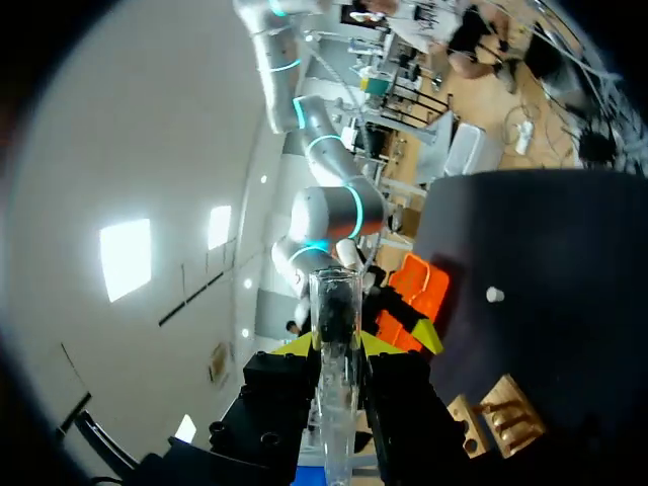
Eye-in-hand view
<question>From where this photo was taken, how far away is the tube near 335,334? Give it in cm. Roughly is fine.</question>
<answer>Maybe 10 cm.</answer>
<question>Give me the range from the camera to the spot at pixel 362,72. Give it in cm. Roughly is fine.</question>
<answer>Somewhere near 288 cm.</answer>
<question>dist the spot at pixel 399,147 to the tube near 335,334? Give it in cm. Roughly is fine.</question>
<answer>Around 435 cm.</answer>
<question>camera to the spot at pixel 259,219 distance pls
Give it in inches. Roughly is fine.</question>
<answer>The spot at pixel 259,219 sits about 182 in away.</answer>
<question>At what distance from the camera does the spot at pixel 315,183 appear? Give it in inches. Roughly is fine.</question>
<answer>Close to 200 in.</answer>
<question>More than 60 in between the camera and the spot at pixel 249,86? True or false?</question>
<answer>true</answer>
